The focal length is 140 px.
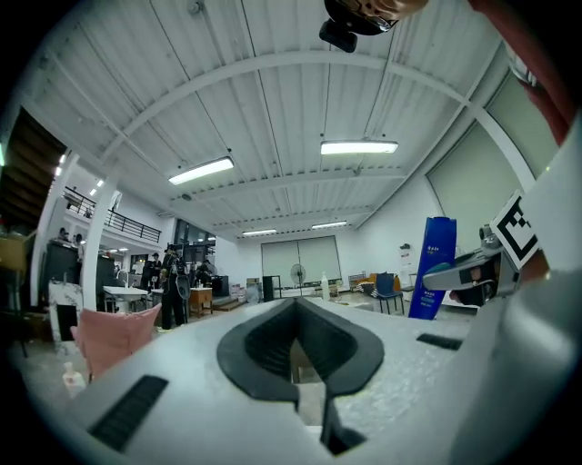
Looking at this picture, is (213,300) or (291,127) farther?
(213,300)

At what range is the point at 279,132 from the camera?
1.653 m

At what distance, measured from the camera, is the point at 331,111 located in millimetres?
1378

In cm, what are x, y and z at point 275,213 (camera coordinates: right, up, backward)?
(-53.4, 46.0, -414.2)

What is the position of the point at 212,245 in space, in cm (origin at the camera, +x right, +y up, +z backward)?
(-381.1, -80.2, -595.4)

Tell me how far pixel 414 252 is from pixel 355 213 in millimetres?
2073

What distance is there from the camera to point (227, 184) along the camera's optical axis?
260.6 cm

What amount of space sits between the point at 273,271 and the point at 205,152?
4.763 m

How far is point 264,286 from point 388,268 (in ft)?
14.256

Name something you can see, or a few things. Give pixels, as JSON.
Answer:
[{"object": "blue bottle", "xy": [439, 241]}]

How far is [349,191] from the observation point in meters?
3.258

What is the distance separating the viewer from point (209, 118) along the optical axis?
1.274 metres

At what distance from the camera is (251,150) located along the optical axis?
1895 mm

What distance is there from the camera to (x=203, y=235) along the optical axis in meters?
6.526

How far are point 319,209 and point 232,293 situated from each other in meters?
4.765

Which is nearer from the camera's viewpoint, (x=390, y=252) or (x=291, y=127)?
(x=291, y=127)

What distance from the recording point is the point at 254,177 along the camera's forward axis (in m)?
2.513

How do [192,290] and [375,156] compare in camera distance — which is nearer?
[375,156]
